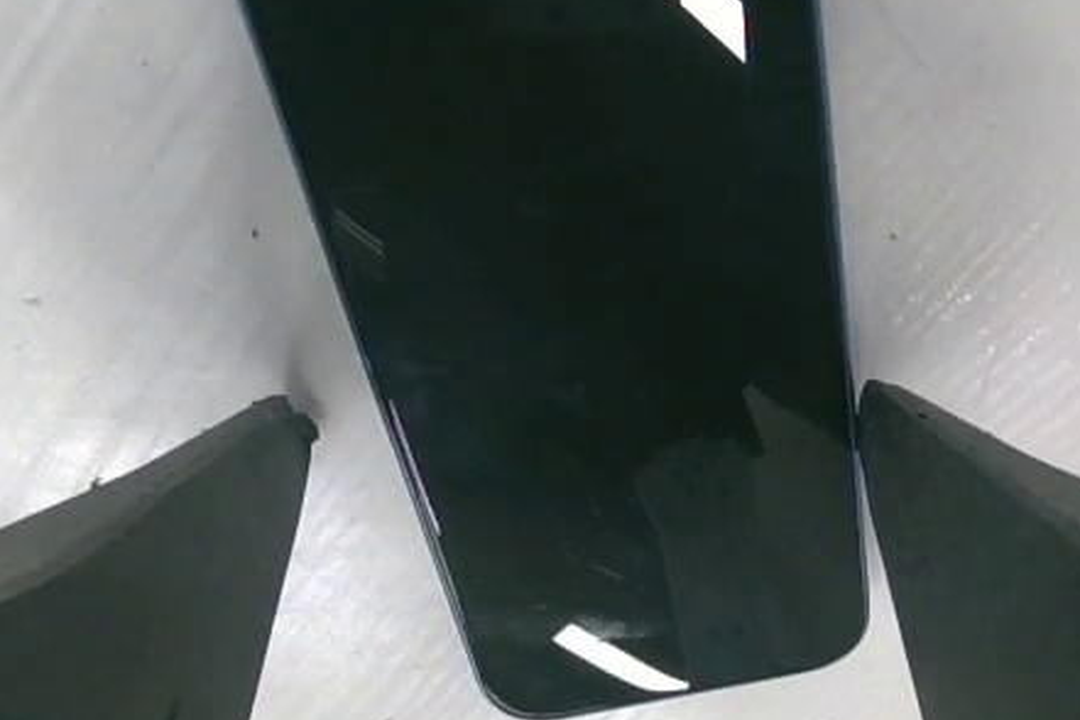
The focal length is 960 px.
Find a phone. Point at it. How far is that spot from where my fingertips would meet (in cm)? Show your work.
Where the fingertips would meet: pixel (587, 411), depth ≈ 14.9 cm
Phone: pixel (540, 30), depth ≈ 12.3 cm
Forward = object depth − fingertip depth = 12.3 − 14.9 = -2.6 cm
Right of the fingertips ≈ -0.6 cm
Down from the fingertips ≈ -5.2 cm
Straight-line distance = √(forward² + right² + down²) = √((-2.6)² + (-0.6)² + (-5.2)²) = 5.8 cm
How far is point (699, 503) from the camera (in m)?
0.158
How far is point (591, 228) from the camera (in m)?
0.136
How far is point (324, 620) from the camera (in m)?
0.170
